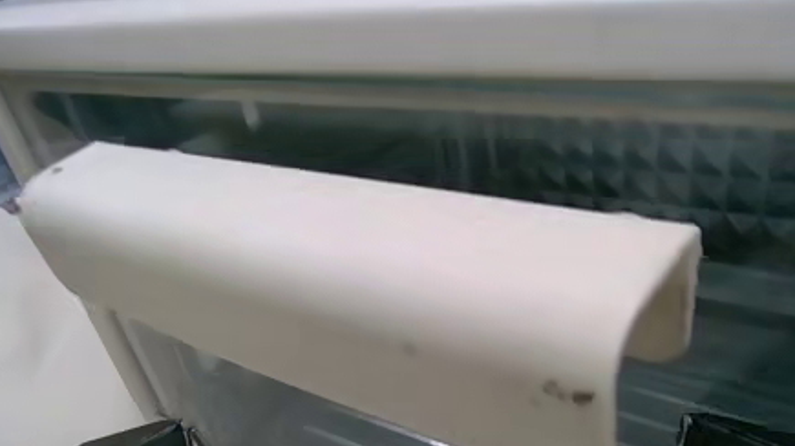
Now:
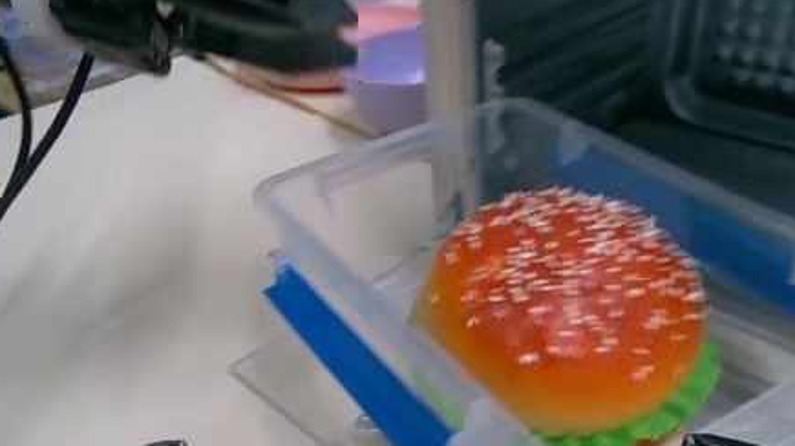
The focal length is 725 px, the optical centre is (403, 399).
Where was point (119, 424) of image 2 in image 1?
out of view
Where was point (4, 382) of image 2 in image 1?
out of view
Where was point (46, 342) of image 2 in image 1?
out of view
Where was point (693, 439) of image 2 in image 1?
on the gripper
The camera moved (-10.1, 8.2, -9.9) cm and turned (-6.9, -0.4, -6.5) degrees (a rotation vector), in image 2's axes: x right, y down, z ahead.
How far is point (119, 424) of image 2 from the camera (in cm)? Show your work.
Match in image 1: out of view, so can't triangulate
Depth ≈ 33.3 cm
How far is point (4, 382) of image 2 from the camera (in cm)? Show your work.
Match in image 1: out of view, so can't triangulate
Depth ≈ 36.6 cm
